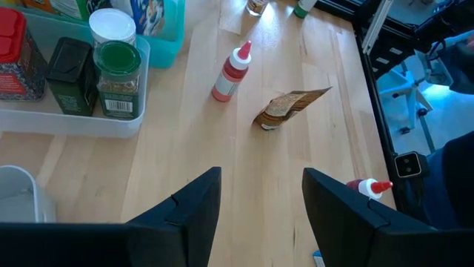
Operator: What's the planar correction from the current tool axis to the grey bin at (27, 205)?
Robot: Shift it 23.4 centimetres left and 9.8 centimetres down.
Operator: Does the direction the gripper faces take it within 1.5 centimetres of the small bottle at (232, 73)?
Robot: Nope.
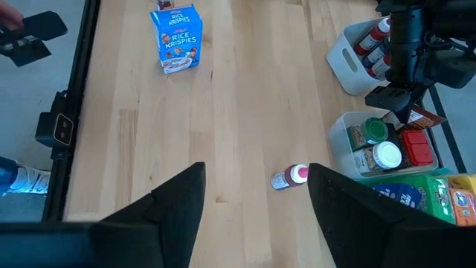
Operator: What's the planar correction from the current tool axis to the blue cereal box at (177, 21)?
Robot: Shift it 10.5 centimetres left and 8.5 centimetres up.
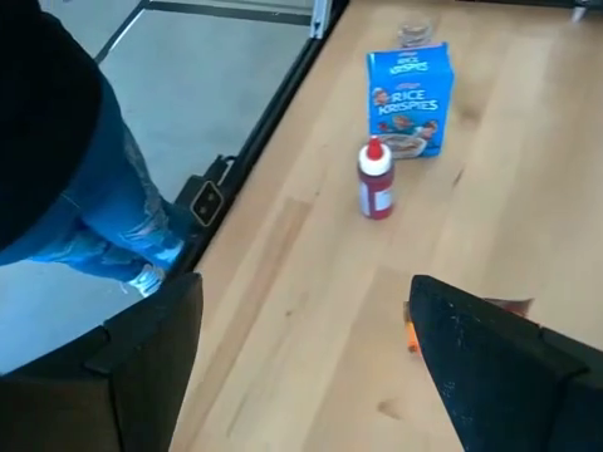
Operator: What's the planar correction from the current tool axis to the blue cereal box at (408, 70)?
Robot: Shift it 11.2 centimetres right and 5.6 centimetres up.
